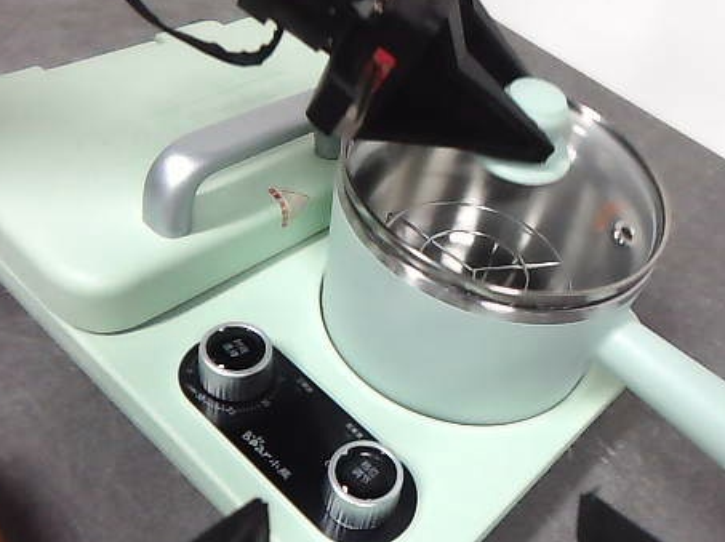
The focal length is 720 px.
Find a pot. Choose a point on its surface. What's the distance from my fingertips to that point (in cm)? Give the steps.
Where the fingertips would meet: at (428, 520), depth ≈ 12.3 cm
Pot: at (432, 330), depth ≈ 31.0 cm
Forward = object depth - fingertip depth = 31.0 - 12.3 = 18.7 cm
Right of the fingertips ≈ 0.3 cm
Down from the fingertips ≈ -3.7 cm
Distance = sqrt(forward^2 + right^2 + down^2) = sqrt(18.7^2 + 0.3^2 + (-3.7)^2) = 19.1 cm
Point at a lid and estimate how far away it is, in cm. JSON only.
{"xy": [572, 269], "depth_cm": 36.9}
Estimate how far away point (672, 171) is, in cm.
64.9
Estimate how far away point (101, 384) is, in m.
0.348
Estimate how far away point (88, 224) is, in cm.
34.2
